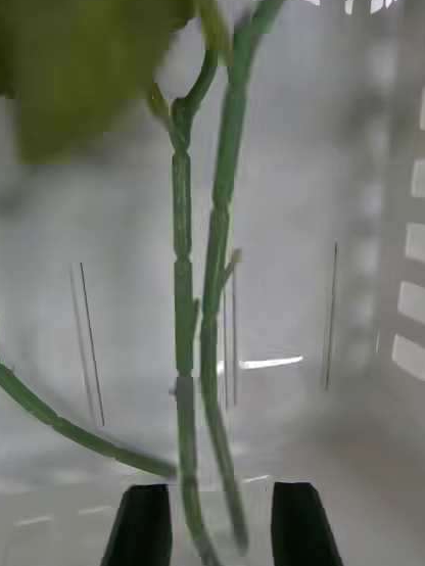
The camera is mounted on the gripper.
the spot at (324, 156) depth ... 0.164 metres.
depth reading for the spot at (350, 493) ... 0.173 metres.
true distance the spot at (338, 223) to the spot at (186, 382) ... 0.096 metres.
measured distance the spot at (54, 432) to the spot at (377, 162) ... 0.180 metres.
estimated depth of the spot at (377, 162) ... 0.171 metres.
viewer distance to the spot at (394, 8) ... 0.155 metres.
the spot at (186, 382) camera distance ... 0.177 metres.
